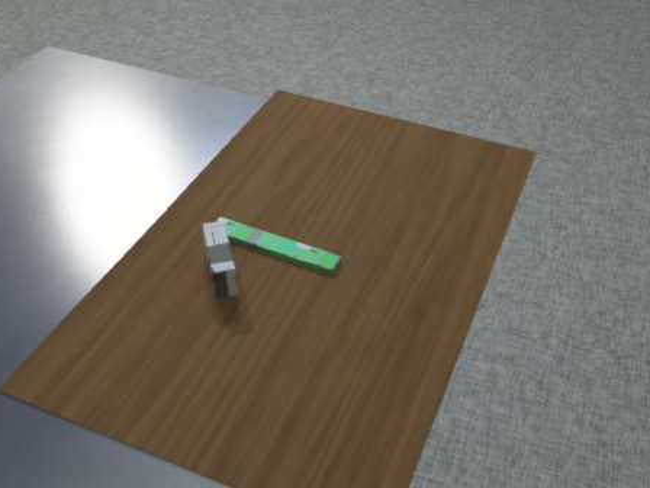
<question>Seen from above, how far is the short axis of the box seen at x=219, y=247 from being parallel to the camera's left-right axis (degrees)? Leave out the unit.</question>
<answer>14</answer>
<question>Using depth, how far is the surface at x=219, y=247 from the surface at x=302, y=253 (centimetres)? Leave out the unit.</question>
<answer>7.2</answer>
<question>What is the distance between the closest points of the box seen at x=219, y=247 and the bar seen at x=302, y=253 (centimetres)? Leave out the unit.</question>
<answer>0.8</answer>
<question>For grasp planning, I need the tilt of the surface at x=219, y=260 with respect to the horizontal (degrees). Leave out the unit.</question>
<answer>1</answer>
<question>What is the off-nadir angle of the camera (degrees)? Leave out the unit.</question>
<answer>48</answer>
